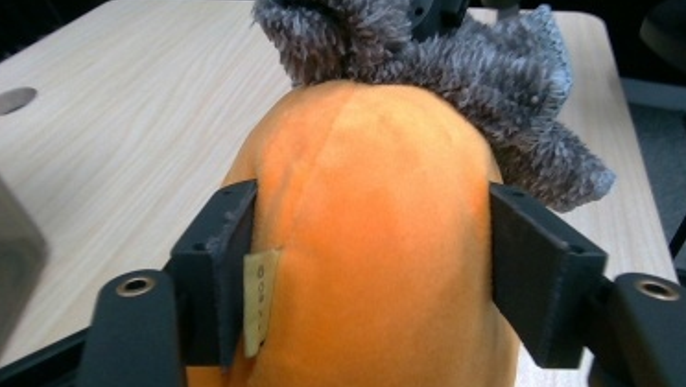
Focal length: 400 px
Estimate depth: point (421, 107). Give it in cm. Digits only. 9.3
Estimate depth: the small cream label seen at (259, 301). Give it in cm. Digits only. 7.2
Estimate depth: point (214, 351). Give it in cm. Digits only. 6.5
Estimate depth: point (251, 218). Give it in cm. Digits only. 8.2
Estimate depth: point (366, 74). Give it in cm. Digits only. 11.8
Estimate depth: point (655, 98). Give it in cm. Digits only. 127.9
